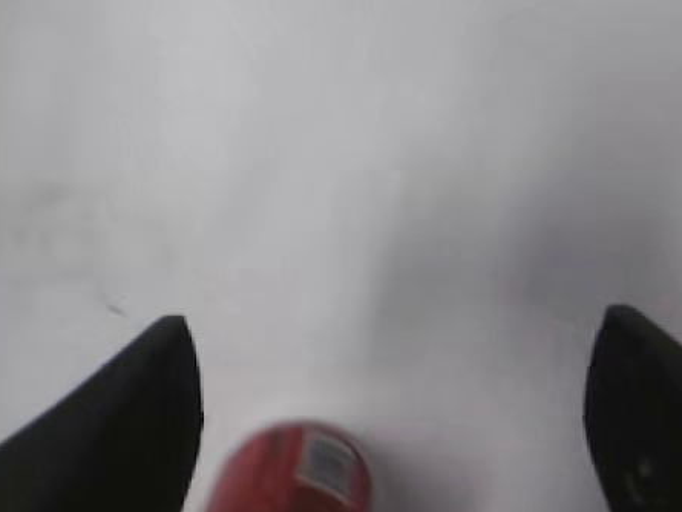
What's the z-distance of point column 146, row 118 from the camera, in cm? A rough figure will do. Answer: About 27 cm
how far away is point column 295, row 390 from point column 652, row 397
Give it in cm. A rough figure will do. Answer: About 22 cm
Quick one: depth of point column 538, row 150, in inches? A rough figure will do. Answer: About 11 in
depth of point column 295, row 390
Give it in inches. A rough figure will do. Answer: About 12 in
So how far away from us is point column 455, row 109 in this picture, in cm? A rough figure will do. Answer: About 27 cm
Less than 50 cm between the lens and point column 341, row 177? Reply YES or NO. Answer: YES
